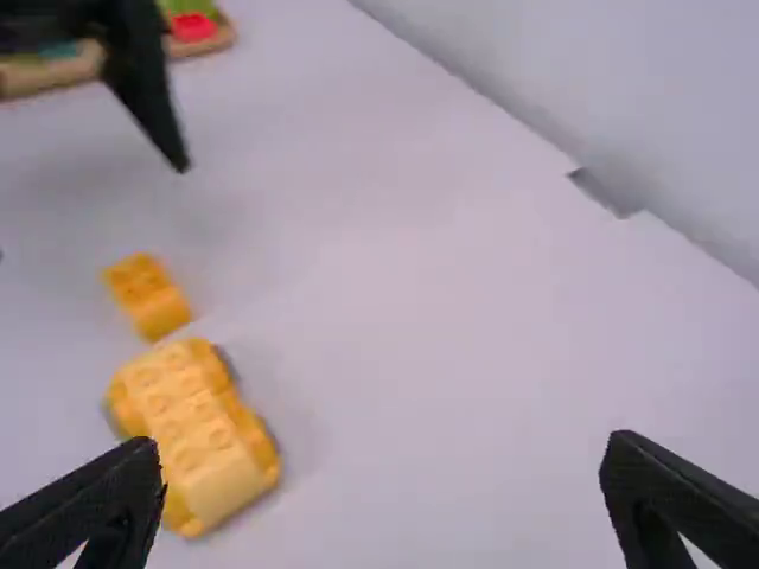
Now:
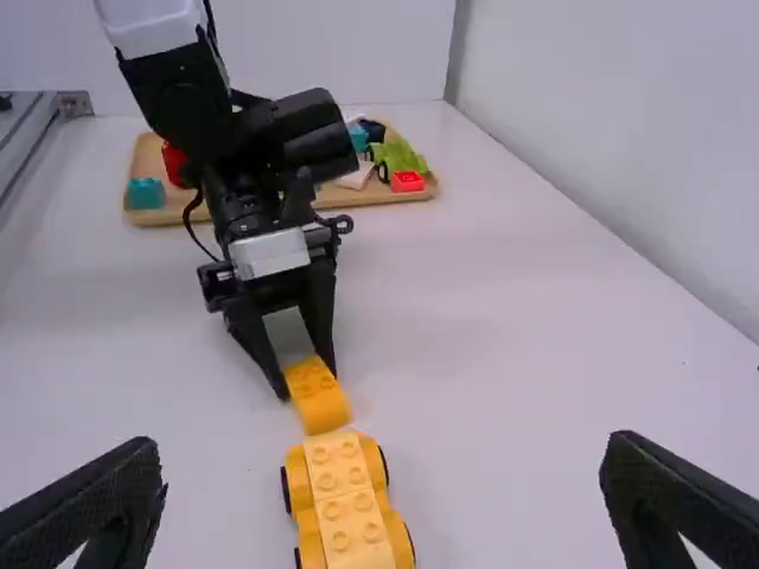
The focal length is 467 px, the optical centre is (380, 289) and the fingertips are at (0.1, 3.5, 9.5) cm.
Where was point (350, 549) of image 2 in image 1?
[199, 463]
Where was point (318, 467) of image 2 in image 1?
[145, 390]
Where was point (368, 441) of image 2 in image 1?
[199, 345]
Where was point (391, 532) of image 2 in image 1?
[243, 430]
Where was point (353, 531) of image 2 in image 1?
[199, 445]
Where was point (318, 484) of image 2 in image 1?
[148, 408]
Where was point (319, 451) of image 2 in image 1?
[143, 372]
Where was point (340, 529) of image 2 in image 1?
[184, 447]
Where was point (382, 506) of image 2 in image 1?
[228, 408]
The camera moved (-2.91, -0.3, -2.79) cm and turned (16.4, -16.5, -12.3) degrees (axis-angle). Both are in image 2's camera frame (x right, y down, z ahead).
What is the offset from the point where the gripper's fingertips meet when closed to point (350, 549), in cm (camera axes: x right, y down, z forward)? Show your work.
In image 1: (199, 463)
Lens distortion: small
Without the rotation = (199, 463) rotated by (-16.4, 16.5, 12.3) degrees = (278, 581)
Shift in x = 278 - 350 = -72 px
Pixels from centre = 278 - 380 = -102 px
Depth = (focal length * move right - pixels from centre * move ahead) / shift = (467 * (-2.91) - (-102) * (-2.79)) / (-72) = (-1358.97 - 284.58) / (-72) = -1643.55 / (-72) = 22.8 cm
Right of the camera = (x - centre x) * depth / focal length = (350 - 380) * 22.8 / 467 = -1.5 cm
Down from the camera = (y - centre y) * depth / focal length = (549 - 289) * 22.8 / 467 = 12.7 cm
From the fingertips = (right, down, depth) - fingertips = (-1.5, 12.7, 22.8) - (0.1, 3.5, 9.5) = (-1.6, 9.2, 13.3) cm
Would the fingertips close on that exact spot? no
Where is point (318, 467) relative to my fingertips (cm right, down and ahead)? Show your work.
In image 1: (145, 390)
Lens distortion: small
Without the rotation = (145, 390) rotated by (-16.4, 16.5, 12.3) degrees = (253, 484)
Shift in x = 253 - 318 = -65 px
Pixels from centre = 253 - 380 = -127 px
Depth = (focal length * move right - pixels from centre * move ahead) / shift = (467 * (-2.91) - (-127) * (-2.79)) / (-65) = (-1358.97 - 354.33) / (-65) = -1713.3 / (-65) = 26.4 cm
Right of the camera = (x - centre x) * depth / focal length = (318 - 380) * 26.4 / 467 = -3.5 cm
Down from the camera = (y - centre y) * depth / focal length = (467 - 289) * 26.4 / 467 = 10.1 cm
From the fingertips = (right, down, depth) - fingertips = (-3.5, 10.1, 26.4) - (0.1, 3.5, 9.5) = (-3.6, 6.6, 16.9) cm
Would the fingertips close on that exact spot? no
